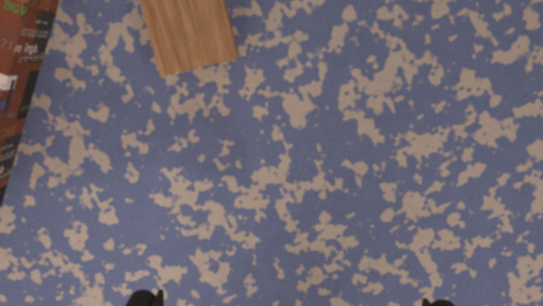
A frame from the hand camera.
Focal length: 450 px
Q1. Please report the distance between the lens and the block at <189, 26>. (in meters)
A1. 0.202 meters from the camera.

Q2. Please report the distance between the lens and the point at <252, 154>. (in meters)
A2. 0.253 meters from the camera.

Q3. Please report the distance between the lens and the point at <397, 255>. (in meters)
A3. 0.269 meters from the camera.

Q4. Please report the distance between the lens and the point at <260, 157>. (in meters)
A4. 0.253 meters from the camera.

